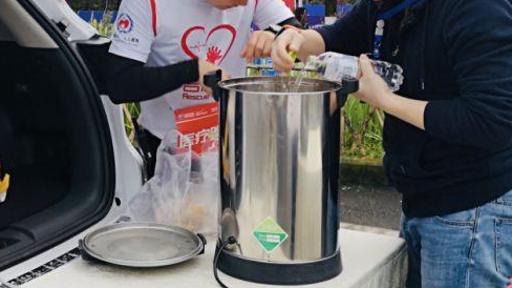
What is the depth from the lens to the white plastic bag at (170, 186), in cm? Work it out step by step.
Opposite edges: (122, 211), (216, 232)
Physical span parallel to the image plane: about 25.6 cm
Span in pixels = sqrt((216 - 122)^2 + (232 - 211)^2) = 96 px
Focal length: about 790 px
Depth = focal length * physical span / span in pixels = 790 * 25.6 / 96 = 210.7 cm
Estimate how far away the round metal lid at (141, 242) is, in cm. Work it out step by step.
Opposite edges: (80, 241), (204, 250)
Physical span parallel to the image plane: about 30.0 cm
Span in pixels = sqrt((204 - 80)^2 + (250 - 241)^2) = 124 px
Depth = focal length * physical span / span in pixels = 790 * 30.0 / 124 = 191.1 cm
